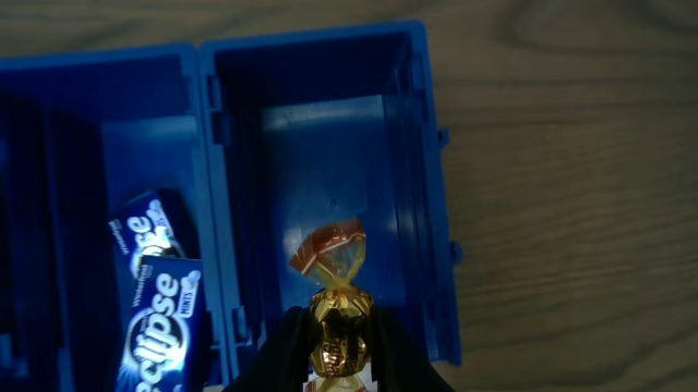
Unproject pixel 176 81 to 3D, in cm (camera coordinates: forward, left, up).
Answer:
(17.8, 8.5, 5.9)

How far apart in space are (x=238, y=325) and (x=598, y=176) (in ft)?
0.805

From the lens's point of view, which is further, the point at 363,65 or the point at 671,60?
the point at 671,60

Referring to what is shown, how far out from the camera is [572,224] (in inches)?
9.42

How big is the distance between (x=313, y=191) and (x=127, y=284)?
0.417ft

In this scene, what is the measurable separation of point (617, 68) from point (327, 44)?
0.710 ft

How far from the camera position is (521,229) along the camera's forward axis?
237mm

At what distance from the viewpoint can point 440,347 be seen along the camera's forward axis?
16.3 centimetres

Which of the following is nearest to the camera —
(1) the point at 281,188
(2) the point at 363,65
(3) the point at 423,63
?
(3) the point at 423,63

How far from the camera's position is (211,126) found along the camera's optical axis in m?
0.151

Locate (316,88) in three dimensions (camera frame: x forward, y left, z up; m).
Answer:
(0.208, 0.018, 0.065)

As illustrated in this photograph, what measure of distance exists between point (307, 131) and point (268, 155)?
2.9cm

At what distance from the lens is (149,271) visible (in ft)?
0.586

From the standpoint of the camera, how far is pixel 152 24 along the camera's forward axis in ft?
0.763

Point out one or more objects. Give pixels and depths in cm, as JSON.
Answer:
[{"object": "gold-wrapped candy", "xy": [329, 256], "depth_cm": 9.1}]

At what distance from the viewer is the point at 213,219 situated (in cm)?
15.0

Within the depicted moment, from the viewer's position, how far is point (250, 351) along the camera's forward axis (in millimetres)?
154

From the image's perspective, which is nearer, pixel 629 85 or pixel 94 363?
pixel 94 363
